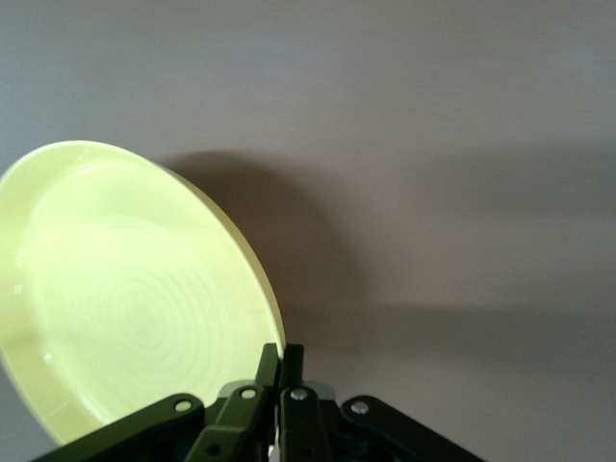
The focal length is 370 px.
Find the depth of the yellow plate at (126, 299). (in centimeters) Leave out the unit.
20

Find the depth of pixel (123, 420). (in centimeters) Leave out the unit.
10

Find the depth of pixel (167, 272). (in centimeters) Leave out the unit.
19

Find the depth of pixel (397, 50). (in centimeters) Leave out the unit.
17

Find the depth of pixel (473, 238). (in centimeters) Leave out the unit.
18

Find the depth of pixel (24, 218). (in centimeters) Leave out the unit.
19

